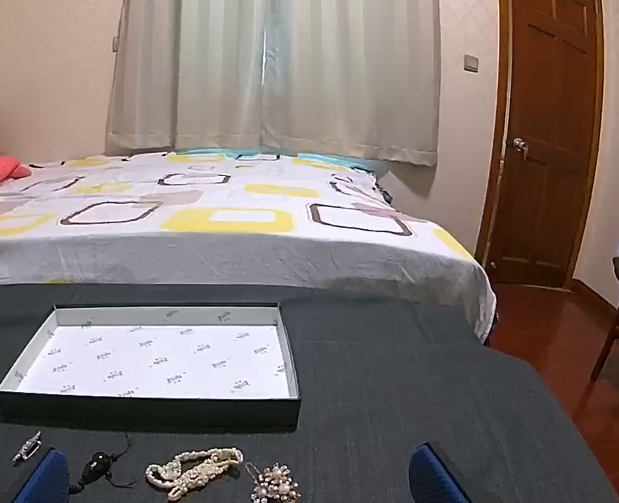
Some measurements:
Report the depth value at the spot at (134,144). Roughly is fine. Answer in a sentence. The camera sees the spot at (134,144) at a depth of 197 cm.
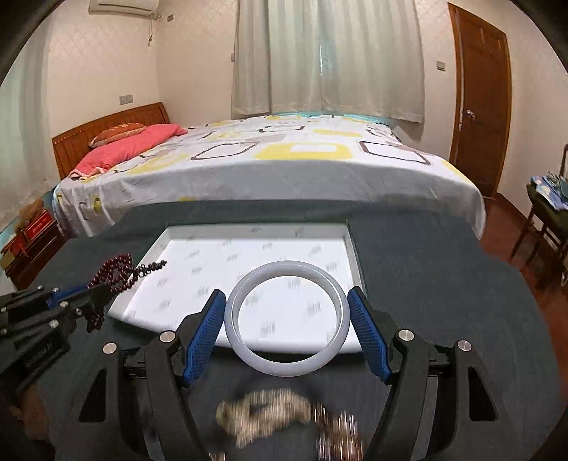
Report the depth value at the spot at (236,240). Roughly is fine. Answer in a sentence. The camera sees the spot at (236,240) at a depth of 36 cm.
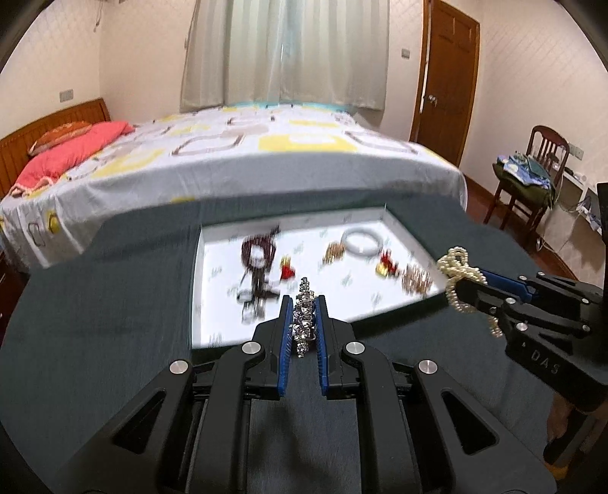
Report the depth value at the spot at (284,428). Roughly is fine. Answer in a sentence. The camera sees the spot at (284,428) at a depth of 16 cm.
